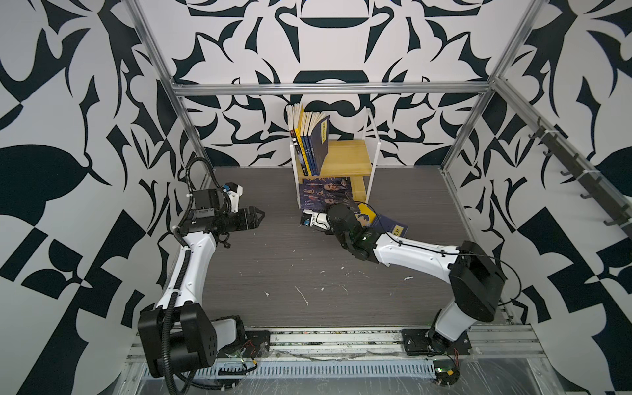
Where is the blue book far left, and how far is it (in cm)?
(310, 125), 82.0 cm
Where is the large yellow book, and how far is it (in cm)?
(298, 130), 78.5 cm
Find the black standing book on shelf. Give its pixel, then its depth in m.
(292, 121), 0.792 m
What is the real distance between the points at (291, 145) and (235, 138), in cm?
46.6
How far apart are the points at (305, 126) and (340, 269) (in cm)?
52.0
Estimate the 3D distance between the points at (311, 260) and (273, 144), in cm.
57.2
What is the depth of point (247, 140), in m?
1.17
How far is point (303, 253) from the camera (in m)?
0.95
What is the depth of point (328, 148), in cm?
98.8
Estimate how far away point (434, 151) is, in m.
1.23
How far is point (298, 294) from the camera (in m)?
0.85
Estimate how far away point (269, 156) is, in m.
1.23
